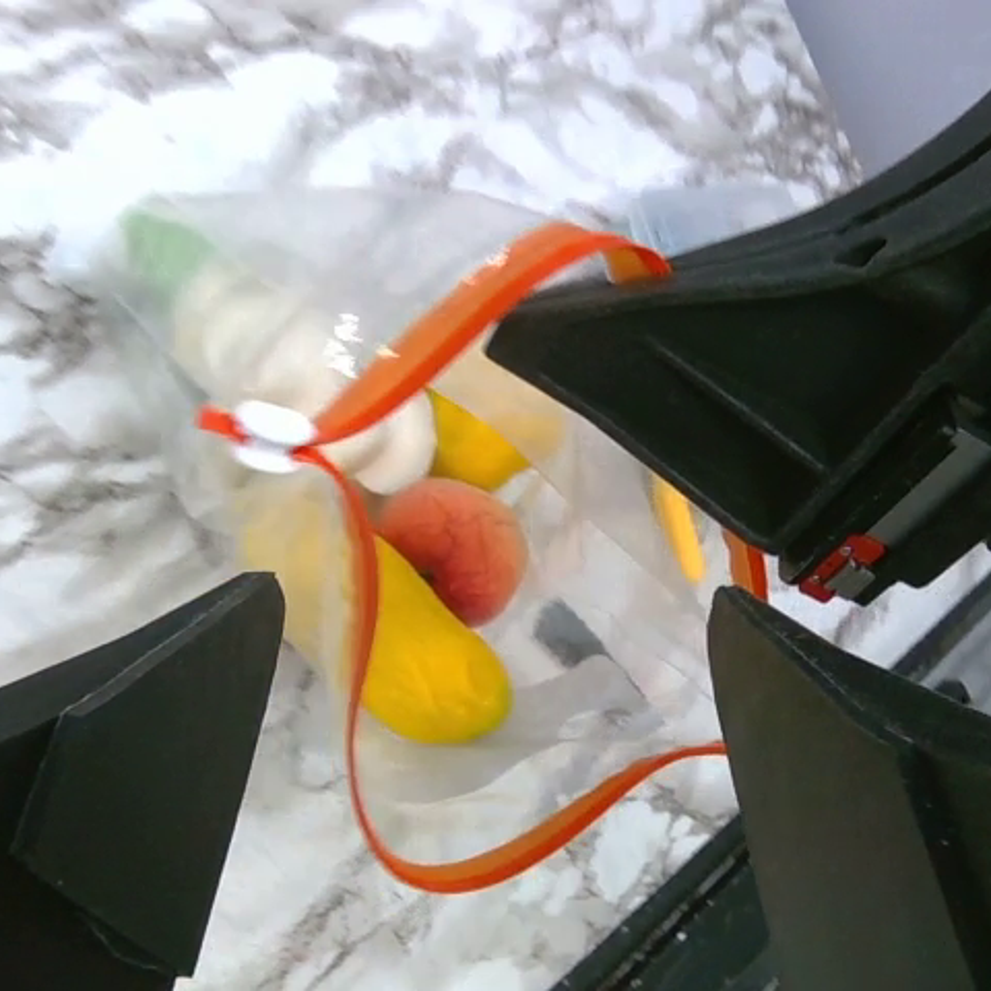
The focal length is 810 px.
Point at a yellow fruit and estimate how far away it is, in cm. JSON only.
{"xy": [436, 686], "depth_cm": 26.7}
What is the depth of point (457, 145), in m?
0.465
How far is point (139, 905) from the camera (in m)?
0.097
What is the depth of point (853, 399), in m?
0.168
